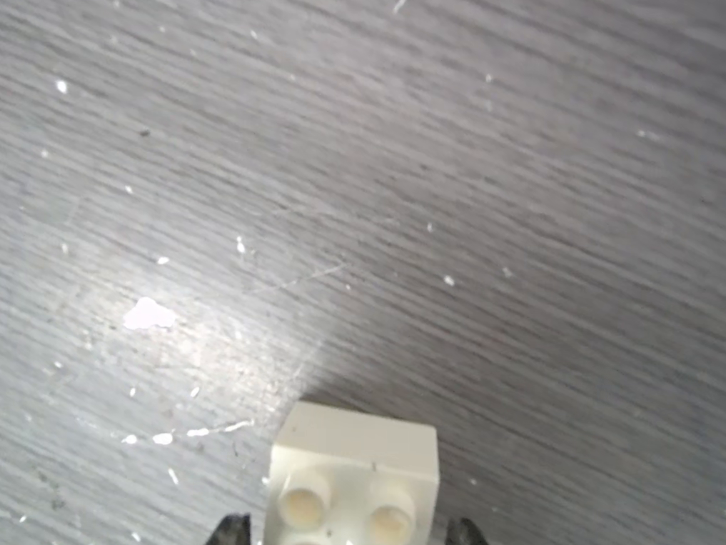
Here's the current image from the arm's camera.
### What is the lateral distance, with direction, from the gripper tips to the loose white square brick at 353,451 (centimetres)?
left by 0.8 centimeters

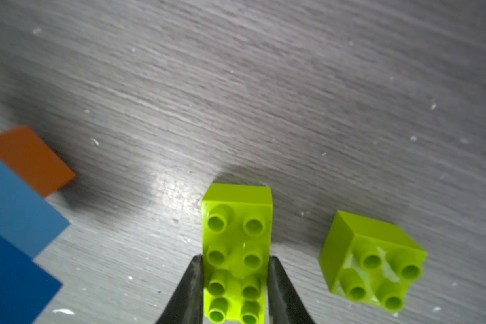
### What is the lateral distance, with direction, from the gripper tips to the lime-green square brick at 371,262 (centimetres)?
right by 5.0 centimeters

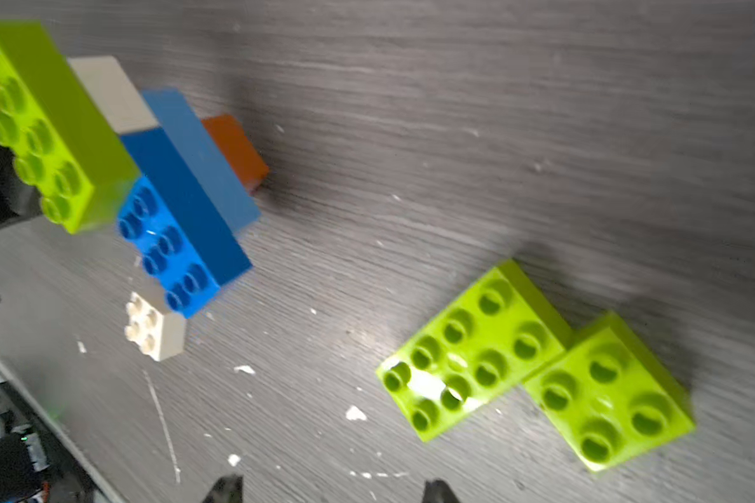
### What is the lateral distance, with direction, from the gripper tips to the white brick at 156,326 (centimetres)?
left by 12.5 centimeters

